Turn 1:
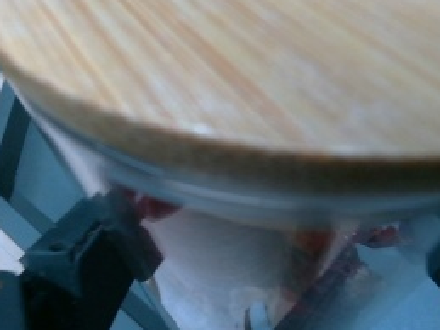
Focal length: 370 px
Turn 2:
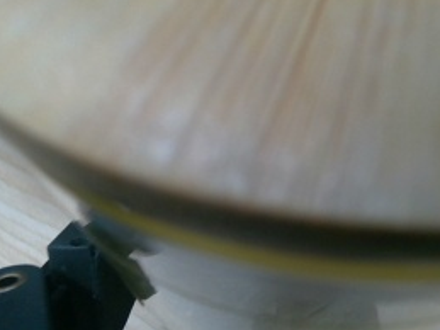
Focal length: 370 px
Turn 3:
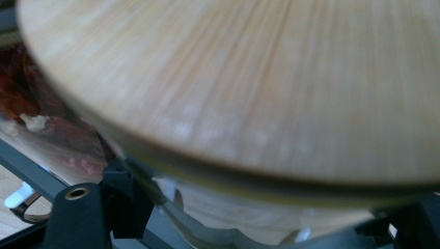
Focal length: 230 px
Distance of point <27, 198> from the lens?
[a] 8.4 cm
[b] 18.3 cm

b

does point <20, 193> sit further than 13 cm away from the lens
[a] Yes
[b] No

a

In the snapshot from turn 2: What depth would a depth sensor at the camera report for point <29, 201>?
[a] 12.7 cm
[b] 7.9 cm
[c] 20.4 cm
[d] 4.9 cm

c

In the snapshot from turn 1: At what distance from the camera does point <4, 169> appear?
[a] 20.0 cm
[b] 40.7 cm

a

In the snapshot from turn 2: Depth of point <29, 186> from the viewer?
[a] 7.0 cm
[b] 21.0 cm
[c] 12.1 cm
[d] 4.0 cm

b

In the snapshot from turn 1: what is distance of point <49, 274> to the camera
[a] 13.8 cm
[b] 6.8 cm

b

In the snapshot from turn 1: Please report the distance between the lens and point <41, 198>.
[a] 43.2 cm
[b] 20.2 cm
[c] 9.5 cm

b

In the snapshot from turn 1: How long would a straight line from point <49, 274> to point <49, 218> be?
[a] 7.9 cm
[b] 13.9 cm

b

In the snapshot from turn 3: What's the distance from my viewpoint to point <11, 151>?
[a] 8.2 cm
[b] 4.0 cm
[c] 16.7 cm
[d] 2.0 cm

c

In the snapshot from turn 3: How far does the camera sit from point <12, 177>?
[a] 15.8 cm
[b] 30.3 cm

b

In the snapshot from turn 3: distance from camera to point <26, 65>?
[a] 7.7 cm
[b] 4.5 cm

a

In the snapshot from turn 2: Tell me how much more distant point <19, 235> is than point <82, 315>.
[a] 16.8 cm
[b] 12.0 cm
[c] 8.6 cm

b

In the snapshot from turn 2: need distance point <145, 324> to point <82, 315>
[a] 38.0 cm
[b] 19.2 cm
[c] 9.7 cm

c

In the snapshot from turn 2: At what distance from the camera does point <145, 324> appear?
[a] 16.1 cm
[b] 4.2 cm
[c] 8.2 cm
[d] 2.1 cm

a

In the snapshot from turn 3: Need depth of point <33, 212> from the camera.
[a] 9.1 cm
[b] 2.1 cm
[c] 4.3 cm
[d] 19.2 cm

d

